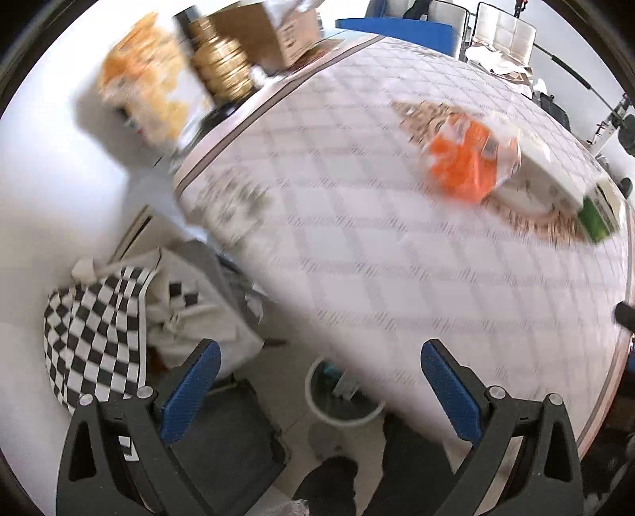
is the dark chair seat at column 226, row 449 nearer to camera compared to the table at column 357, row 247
No.

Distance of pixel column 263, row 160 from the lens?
325 mm.

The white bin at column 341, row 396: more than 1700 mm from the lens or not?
No.

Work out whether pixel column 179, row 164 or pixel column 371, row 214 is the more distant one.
Pixel column 179, row 164.

